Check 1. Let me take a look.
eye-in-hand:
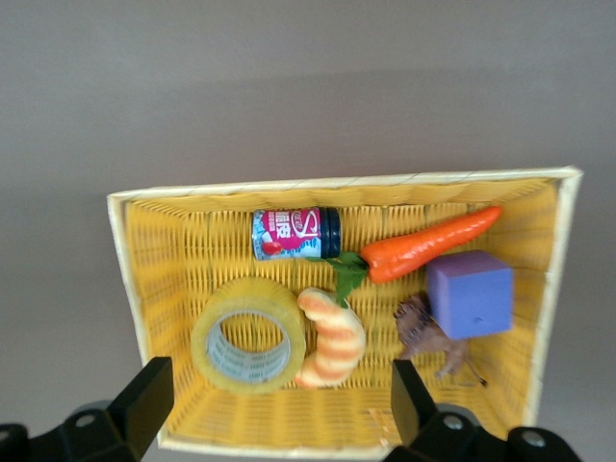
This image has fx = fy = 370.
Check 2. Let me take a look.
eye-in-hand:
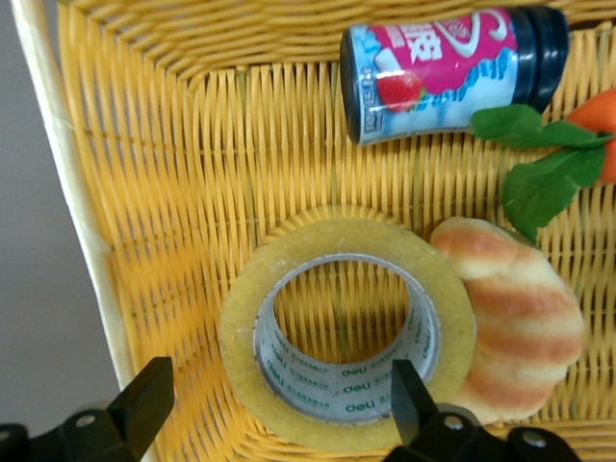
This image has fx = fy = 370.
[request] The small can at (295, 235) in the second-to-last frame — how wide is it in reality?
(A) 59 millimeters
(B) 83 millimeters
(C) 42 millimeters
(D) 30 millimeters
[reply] C
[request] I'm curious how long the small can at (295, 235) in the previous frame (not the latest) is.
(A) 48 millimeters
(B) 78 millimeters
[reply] B
